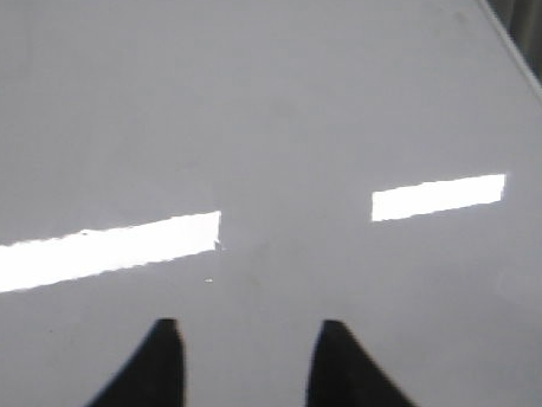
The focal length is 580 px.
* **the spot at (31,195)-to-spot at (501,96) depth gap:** 0.322 m
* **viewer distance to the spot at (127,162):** 0.359 m
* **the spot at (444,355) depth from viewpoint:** 0.415 m
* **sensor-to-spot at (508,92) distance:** 0.651 m
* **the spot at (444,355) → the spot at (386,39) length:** 0.313 m
